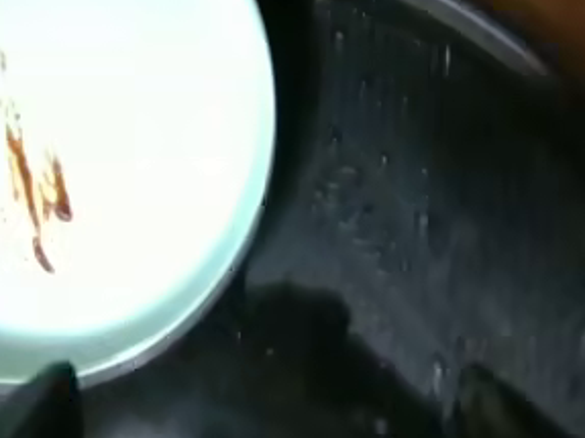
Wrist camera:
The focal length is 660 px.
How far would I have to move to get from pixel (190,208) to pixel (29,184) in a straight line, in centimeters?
about 6.3 cm
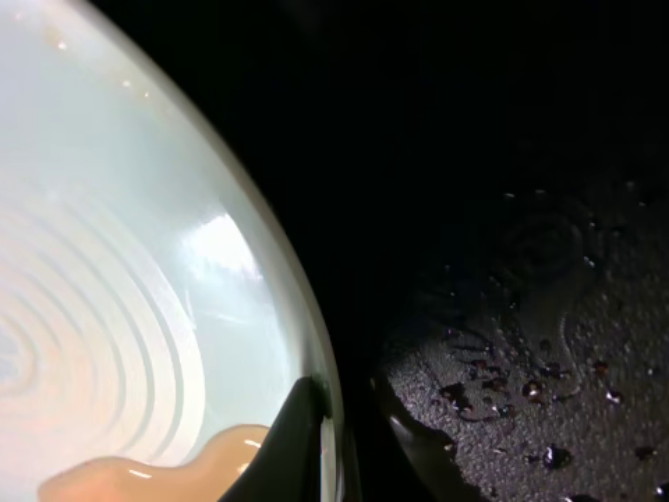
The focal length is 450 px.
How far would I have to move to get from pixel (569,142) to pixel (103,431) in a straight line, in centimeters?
about 12.7 cm
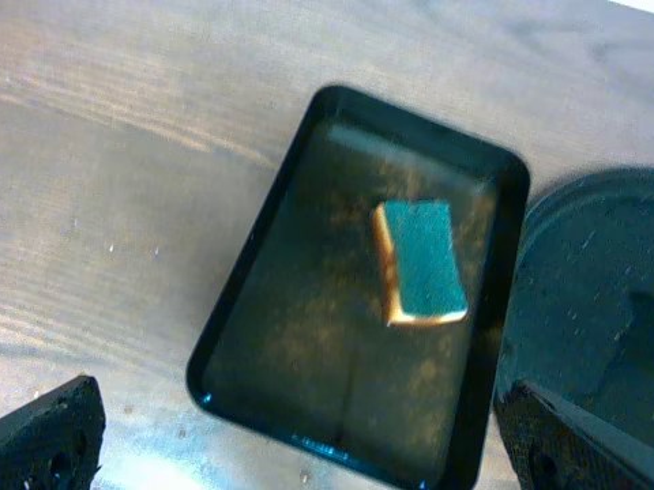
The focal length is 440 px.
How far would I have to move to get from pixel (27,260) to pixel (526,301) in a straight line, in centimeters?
about 37.6 cm
